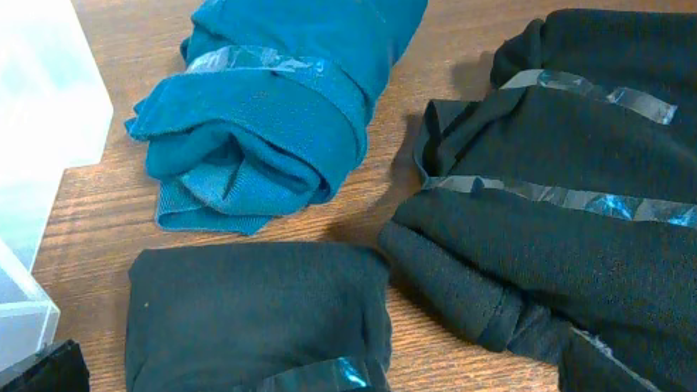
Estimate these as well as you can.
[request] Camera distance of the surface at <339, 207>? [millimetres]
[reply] approximately 261 mm
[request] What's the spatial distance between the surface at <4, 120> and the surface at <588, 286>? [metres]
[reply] approximately 0.256 m
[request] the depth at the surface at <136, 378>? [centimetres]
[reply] approximately 17.3 cm
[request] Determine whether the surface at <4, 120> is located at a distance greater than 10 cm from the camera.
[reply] yes
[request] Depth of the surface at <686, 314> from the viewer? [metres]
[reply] approximately 0.171 m
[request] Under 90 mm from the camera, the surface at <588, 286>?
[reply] no
